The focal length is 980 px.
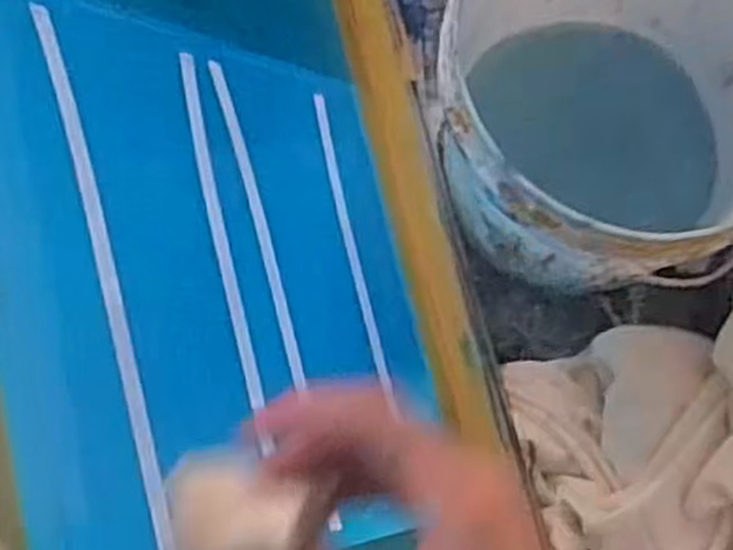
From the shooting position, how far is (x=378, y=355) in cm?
60.1

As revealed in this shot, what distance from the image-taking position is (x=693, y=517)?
58.7 centimetres

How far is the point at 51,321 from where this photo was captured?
431 mm

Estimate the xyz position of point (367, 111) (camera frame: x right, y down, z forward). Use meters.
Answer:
(0.003, -0.109, 0.686)

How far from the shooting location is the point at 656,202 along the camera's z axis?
0.720 metres

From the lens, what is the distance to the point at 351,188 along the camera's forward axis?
25.35 inches

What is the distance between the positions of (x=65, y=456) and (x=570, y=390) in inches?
13.74

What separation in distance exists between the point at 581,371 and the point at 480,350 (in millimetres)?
69

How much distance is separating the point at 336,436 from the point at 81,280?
0.524ft

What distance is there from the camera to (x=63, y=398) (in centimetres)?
42.2

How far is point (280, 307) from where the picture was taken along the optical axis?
54.7 cm

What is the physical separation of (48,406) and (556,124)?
478 mm

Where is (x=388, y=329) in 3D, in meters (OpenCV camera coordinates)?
(0.015, 0.036, 0.615)

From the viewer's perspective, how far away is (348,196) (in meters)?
0.638

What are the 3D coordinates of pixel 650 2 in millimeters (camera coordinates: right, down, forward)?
(193, -182, 664)

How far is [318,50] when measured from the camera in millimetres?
677
